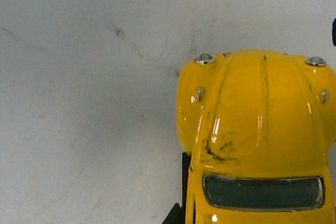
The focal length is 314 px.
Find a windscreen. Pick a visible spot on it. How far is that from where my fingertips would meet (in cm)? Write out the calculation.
Where the fingertips would meet: at (237, 210), depth ≈ 10.0 cm
Windscreen: at (263, 192), depth ≈ 7.6 cm
Forward = object depth − fingertip depth = 7.6 − 10.0 = -2.4 cm
Right of the fingertips ≈ 0.5 cm
Down from the fingertips ≈ -1.0 cm
Distance = √(forward² + right² + down²) = √((-2.4)² + 0.5² + (-1.0)²) = 2.6 cm
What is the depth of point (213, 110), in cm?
7.9
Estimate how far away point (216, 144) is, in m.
0.08
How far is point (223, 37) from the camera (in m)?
0.11
